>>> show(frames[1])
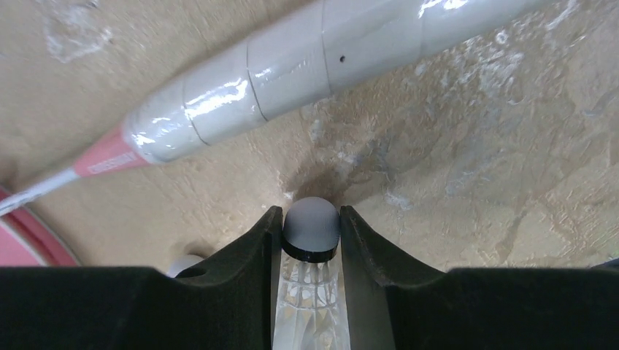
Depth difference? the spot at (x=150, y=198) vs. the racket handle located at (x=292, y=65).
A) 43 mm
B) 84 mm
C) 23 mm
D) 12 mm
B
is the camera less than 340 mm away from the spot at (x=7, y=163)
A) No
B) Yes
B
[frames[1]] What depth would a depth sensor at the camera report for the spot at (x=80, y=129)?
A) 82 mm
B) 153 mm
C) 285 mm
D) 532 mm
B
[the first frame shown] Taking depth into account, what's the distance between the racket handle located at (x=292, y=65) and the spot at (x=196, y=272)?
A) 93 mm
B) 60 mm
B
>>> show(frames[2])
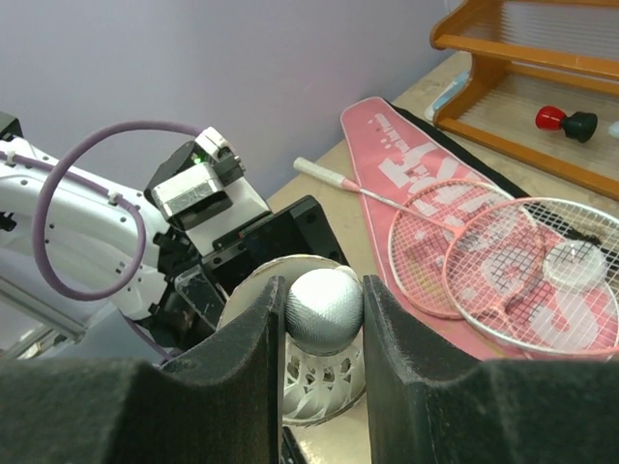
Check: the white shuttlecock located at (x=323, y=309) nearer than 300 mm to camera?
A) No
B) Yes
B
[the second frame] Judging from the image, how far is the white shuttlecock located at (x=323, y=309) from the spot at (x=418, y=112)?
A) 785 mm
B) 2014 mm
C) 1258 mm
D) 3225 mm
A
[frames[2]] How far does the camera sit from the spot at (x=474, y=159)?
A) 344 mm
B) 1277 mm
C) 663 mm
C
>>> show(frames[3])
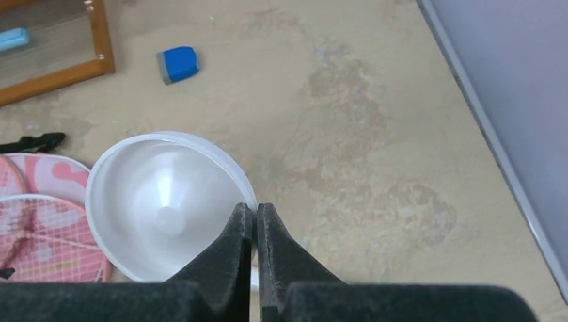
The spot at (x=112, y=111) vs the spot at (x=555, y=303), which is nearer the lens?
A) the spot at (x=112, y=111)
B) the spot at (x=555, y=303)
B
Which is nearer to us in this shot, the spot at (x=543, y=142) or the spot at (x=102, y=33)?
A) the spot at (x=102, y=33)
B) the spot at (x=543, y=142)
B
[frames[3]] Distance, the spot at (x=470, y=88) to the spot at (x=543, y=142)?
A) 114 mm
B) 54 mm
A
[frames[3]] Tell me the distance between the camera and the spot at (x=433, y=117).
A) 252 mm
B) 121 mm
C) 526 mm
C
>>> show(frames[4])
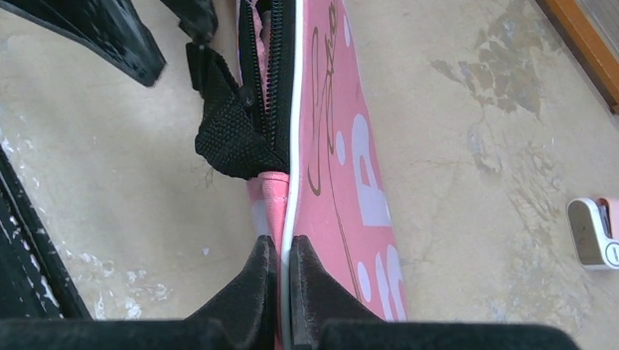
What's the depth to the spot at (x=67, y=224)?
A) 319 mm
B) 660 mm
A
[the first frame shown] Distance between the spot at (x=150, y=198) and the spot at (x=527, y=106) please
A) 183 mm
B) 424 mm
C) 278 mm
A
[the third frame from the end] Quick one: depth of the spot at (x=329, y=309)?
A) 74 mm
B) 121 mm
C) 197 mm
B
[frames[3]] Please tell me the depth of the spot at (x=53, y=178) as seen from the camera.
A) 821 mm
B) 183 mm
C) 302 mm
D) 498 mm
D
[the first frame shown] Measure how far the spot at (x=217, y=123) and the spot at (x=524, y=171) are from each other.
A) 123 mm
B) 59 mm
A
